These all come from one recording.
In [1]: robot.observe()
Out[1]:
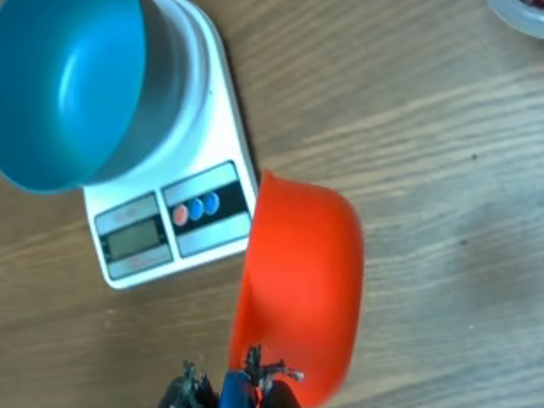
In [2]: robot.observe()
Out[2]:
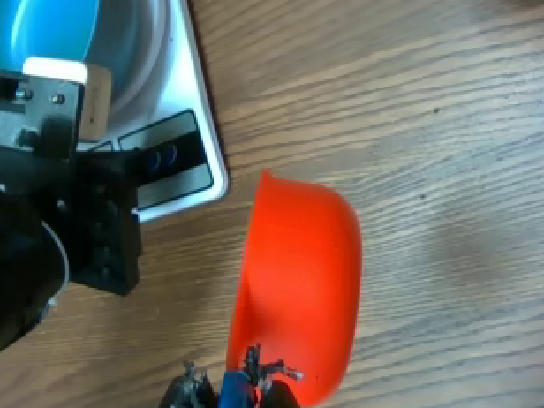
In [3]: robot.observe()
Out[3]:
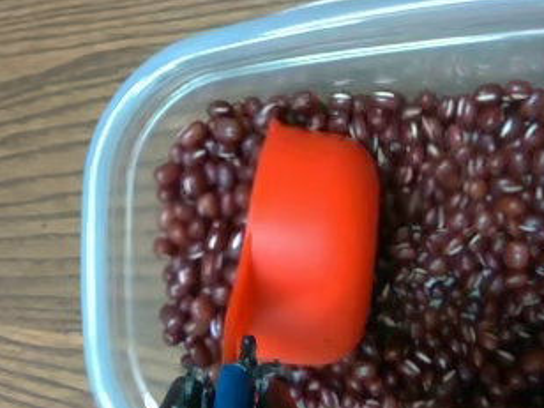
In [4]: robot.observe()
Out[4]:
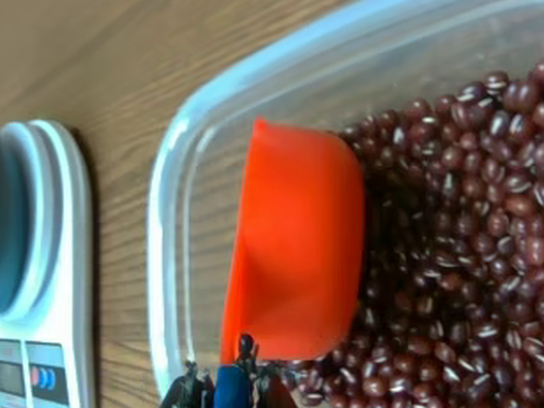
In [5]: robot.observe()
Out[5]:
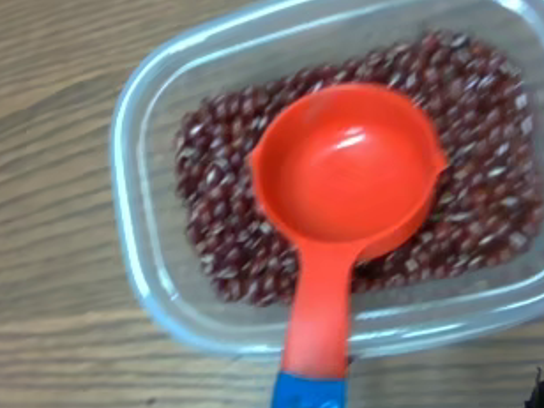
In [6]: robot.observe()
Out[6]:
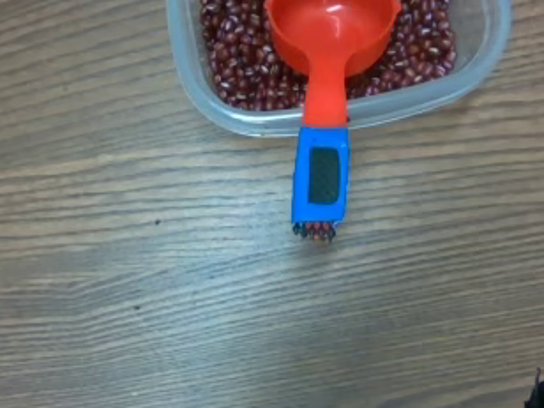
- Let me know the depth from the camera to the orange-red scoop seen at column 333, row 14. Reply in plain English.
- 31.8 cm, roughly.
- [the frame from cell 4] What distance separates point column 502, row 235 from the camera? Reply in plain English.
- Roughly 15.6 cm from the viewpoint.
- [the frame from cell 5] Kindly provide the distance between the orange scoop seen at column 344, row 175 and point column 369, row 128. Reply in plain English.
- 2.1 cm
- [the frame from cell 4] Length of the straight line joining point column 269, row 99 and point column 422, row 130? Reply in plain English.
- I get 4.5 cm.
